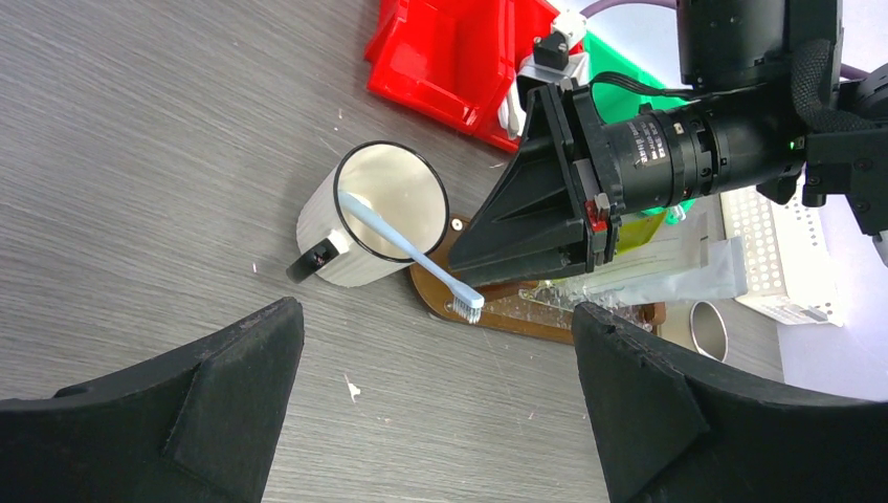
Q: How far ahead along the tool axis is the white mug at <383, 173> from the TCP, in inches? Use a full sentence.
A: The along-axis distance from the fingertips to the white mug at <383, 173> works out to 7.0 in.
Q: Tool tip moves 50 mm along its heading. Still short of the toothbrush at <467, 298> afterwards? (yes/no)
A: Yes
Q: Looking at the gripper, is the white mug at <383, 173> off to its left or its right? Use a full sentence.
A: To bring the tool in line with the white mug at <383, 173>, nudge it left.
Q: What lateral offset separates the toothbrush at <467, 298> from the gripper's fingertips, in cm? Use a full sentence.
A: Lining my fingers up with the toothbrush at <467, 298> takes a sideways move of 1.6 cm right.
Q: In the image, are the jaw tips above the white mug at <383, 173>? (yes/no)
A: No.
